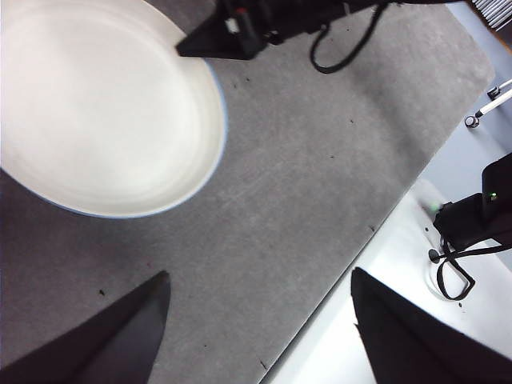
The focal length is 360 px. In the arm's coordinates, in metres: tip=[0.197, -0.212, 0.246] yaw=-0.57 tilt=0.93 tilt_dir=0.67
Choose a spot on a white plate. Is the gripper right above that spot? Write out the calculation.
White plate: pixel (97, 111)
Spot straight below the gripper: (157, 347)
Offset right in the image ≈ -0.081 m
Offset up in the image ≈ 0.167 m
Image right, in the arm's axes = (cos(yaw), sin(yaw)) = (cos(-0.57), sin(-0.57)) = (0.842, -0.540)
Image up, in the arm's axes = (-sin(yaw), cos(yaw)) = (0.540, 0.842)
Move = offset right · image right + offset up · image up = -0.081 · (0.842, -0.540) + 0.167 · (0.540, 0.842) = (0.022, 0.184) m
Goal = tip + move = (0.197, -0.212) + (0.022, 0.184) = (0.219, -0.028) m
Length of the move = √(0.022² + 0.184²) = 0.185 m
Lined up (within 0.02 m)? 0.185 ≥ 0.02, so no
